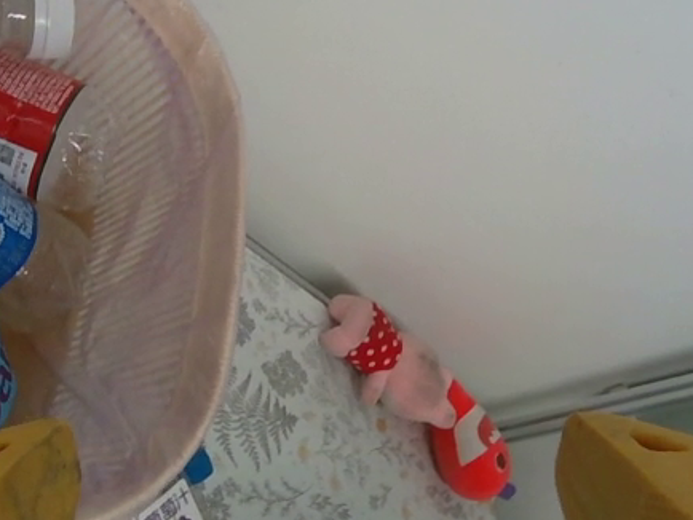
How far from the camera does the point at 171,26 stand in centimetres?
28.4

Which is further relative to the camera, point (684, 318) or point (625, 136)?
point (684, 318)

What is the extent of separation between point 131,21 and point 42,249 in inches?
4.47

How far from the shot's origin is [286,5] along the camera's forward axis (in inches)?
21.82

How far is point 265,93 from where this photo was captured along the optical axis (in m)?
0.630

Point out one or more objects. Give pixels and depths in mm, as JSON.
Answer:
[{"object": "pale pink perforated basket", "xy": [201, 198], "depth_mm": 291}]

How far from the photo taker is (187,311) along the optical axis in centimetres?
25.8

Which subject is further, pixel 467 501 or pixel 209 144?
pixel 467 501

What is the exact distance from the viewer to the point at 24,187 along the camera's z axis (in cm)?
27.5

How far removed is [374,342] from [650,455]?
70.5cm

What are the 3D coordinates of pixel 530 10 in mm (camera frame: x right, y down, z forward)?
(164, -223, 555)

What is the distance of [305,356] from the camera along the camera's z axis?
75.7 centimetres

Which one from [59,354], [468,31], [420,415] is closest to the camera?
[59,354]

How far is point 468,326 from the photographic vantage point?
958 mm

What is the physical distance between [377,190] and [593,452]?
25.87 inches

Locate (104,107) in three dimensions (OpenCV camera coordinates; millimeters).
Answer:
(-119, -75, 296)

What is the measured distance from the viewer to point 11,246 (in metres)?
0.254

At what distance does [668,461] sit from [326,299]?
30.07 inches
